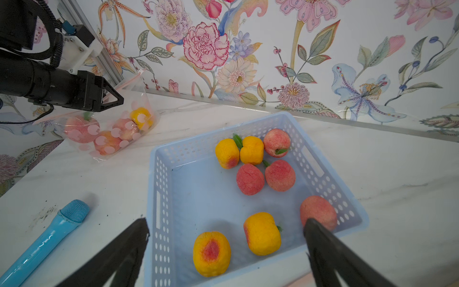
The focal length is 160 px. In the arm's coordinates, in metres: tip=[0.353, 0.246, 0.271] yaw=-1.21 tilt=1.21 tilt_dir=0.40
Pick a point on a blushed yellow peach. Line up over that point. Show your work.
Blushed yellow peach: at (212, 253)
Where the gripper would land: (237, 267)
Offset right in the picture ≈ -0.039 m
Offset up in the picture ≈ 0.017 m
Picture right, in the arm's axes = (cos(yaw), sin(yaw)) = (cos(-1.21), sin(-1.21)) = (0.353, -0.936)
Picture up, in the arm's axes = (-sin(yaw), cos(yaw)) = (0.936, 0.353)
Move = offset right × picture right + offset up × picture up = -0.039 × (0.353, -0.936) + 0.017 × (0.936, 0.353) = (0.002, 0.043) m
New position = tip + move = (0.353, 0.246) + (0.002, 0.043) = (0.355, 0.289) m
Length of the move = √(0.002² + 0.043²) = 0.043 m
Lined up before the move (within 0.02 m)? 0.043 ≥ 0.02, so no
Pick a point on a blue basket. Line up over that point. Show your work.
Blue basket: at (159, 173)
Where the gripper would land: (237, 267)
Offset right in the picture ≈ -0.162 m
Offset up in the picture ≈ 0.152 m
Picture right, in the arm's axes = (cos(yaw), sin(yaw)) = (cos(-1.21), sin(-1.21)) = (0.353, -0.936)
Picture up, in the arm's axes = (-sin(yaw), cos(yaw)) = (0.936, 0.353)
Move = offset right × picture right + offset up × picture up = -0.162 × (0.353, -0.936) + 0.152 × (0.936, 0.353) = (0.085, 0.205) m
New position = tip + move = (0.353, 0.246) + (0.085, 0.205) = (0.438, 0.451) m
Length of the move = √(0.085² + 0.205²) = 0.222 m
Lined up before the move (within 0.02 m)? 0.222 ≥ 0.02, so no
